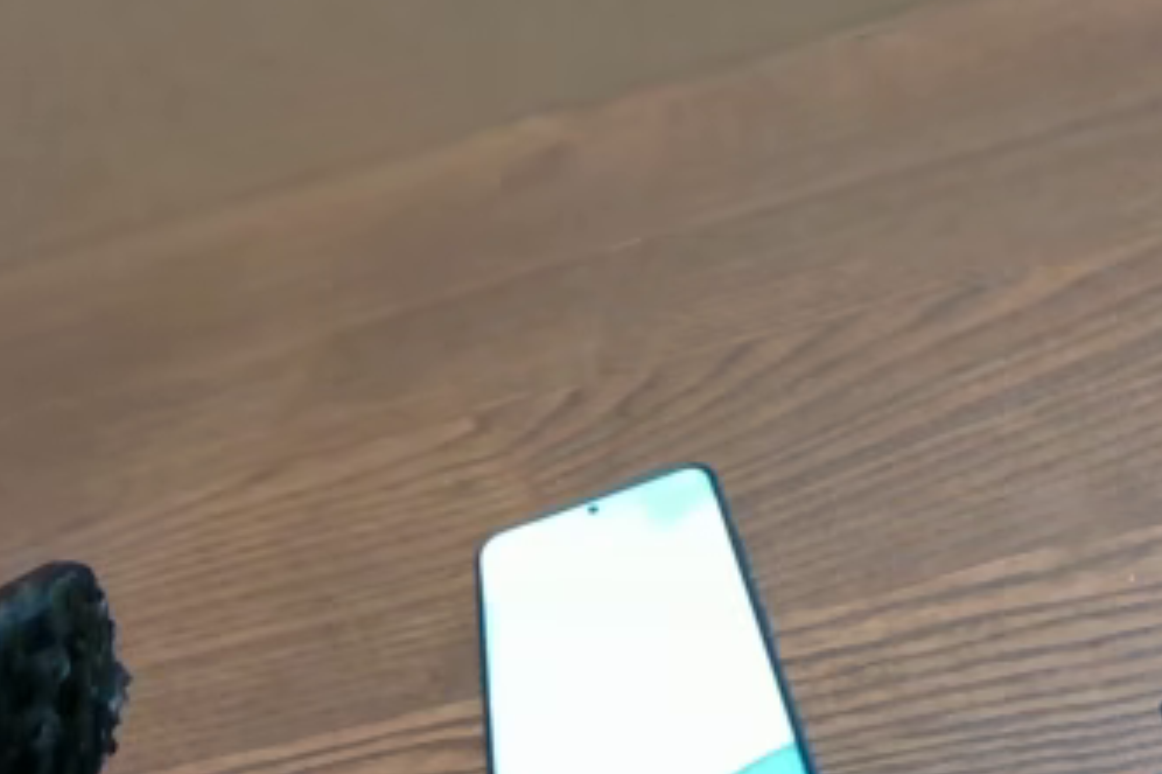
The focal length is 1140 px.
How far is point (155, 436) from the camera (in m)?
0.459
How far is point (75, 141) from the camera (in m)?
0.623
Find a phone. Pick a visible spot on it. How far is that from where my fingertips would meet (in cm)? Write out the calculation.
Where the fingertips would meet: pixel (660, 629), depth ~ 9.5 cm
Phone: pixel (649, 751), depth ~ 26.6 cm
Forward = object depth - fingertip depth = 26.6 - 9.5 = 17.1 cm
Right of the fingertips ~ -0.4 cm
Down from the fingertips ~ 9.0 cm
Distance = sqrt(forward**2 + right**2 + down**2) = sqrt(17.1**2 + (-0.4)**2 + 9.0**2) = 19.3 cm
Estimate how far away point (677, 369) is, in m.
0.402
